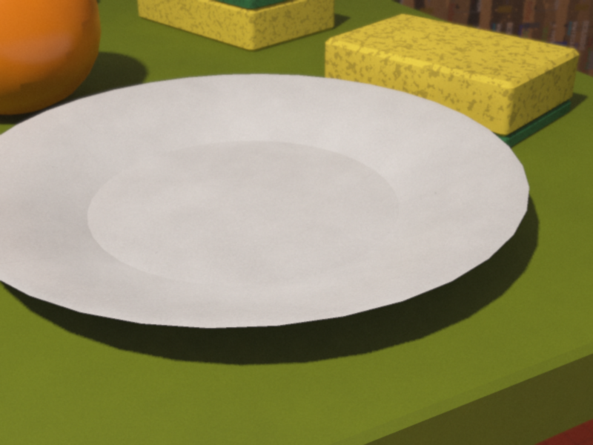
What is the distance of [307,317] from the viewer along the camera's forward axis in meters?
0.201

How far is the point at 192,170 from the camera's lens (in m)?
0.311

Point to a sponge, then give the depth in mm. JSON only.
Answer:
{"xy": [461, 70], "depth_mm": 335}

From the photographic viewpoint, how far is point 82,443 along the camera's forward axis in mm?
189

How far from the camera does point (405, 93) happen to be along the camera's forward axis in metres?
0.343

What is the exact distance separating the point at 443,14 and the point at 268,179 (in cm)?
260.8

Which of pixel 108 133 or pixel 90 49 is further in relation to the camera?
pixel 90 49

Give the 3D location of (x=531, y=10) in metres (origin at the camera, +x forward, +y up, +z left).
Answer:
(2.785, 0.728, -0.806)

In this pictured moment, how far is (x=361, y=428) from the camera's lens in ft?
0.635

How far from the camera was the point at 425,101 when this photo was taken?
13.14 inches

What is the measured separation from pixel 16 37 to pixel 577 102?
0.254 m

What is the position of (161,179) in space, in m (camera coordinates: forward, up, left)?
(0.304, 0.016, 0.051)

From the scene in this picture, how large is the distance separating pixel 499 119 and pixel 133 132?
0.149 metres

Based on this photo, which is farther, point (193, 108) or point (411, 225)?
point (193, 108)

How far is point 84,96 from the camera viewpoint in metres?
0.396

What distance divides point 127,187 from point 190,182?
0.92 inches

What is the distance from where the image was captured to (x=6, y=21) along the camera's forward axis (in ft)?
1.073

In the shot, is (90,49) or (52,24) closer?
(52,24)
